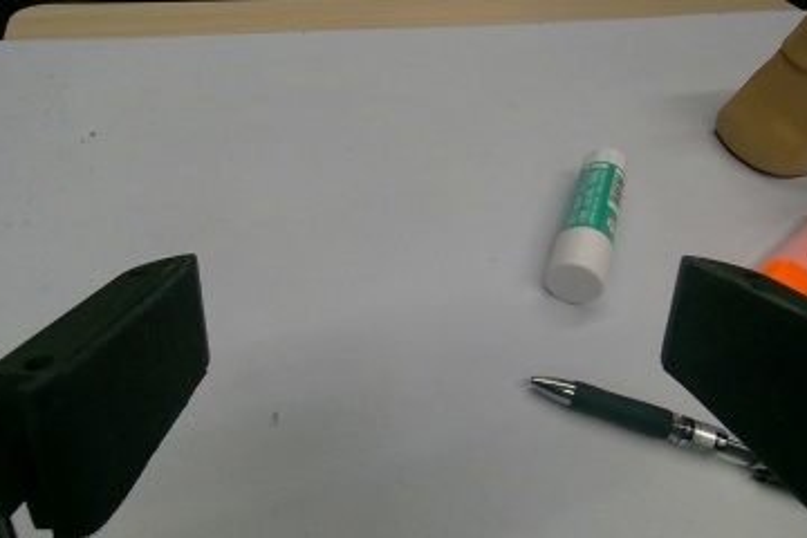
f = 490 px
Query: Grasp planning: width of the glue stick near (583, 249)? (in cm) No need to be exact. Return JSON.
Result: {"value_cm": 2}
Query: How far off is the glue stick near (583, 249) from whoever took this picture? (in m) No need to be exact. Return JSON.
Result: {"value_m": 0.22}
